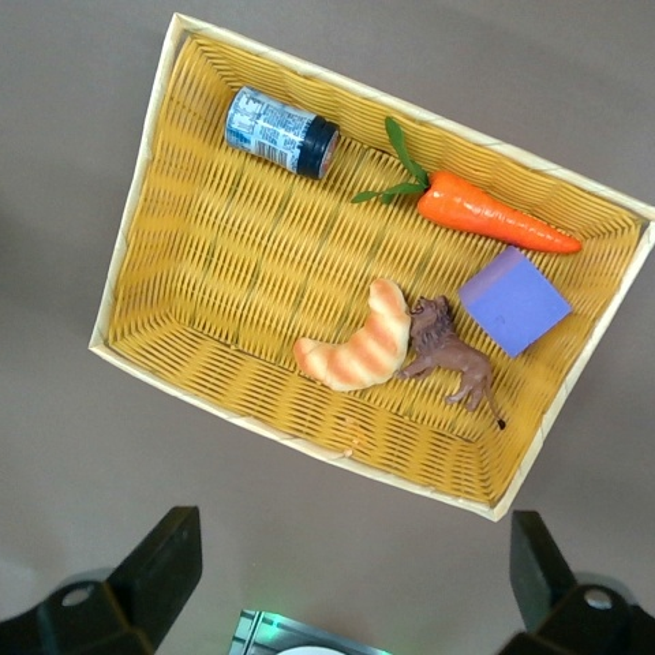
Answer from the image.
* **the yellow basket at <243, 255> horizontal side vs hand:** Left
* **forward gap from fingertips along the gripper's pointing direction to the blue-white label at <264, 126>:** 26 centimeters
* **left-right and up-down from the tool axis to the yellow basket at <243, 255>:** 12 centimeters left / 9 centimeters up
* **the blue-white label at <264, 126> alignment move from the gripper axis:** 9 centimeters left / 19 centimeters up
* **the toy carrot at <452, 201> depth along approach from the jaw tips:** 27 centimeters
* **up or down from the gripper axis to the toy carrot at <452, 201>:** Up
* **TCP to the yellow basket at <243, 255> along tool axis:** 33 centimeters
